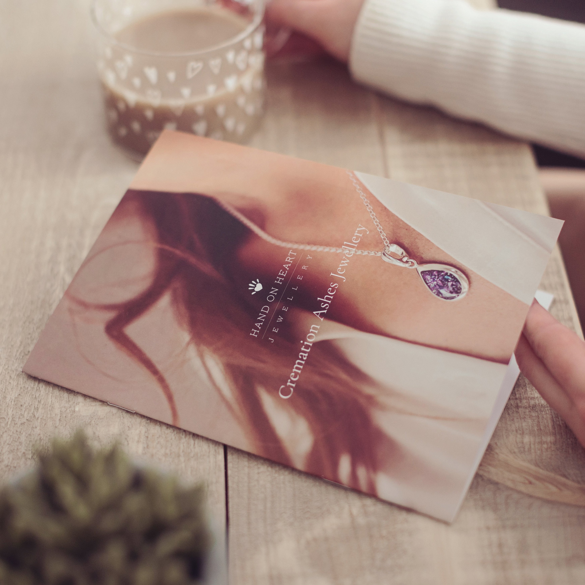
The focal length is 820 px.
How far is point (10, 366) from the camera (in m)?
0.402
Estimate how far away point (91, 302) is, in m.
0.406
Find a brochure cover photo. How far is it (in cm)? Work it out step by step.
Location: (302, 315)
Endpoints: (77, 278), (511, 348)
Span in the image = sqrt((511 - 77)**2 + (348 - 278)**2) = 440 px
Real span ~ 20.9 cm
Depth = focal length * real span / span in the image = 820 * 20.9 / 440 = 39.0 cm
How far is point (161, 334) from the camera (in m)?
0.393
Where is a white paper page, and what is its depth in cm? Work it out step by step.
Location: (502, 399)
Endpoints: (451, 520), (545, 292)
Span in the image = sqrt((545 - 451)**2 + (520 - 292)**2) = 247 px
Real span ~ 11.7 cm
Depth = focal length * real span / span in the image = 820 * 11.7 / 247 = 38.8 cm
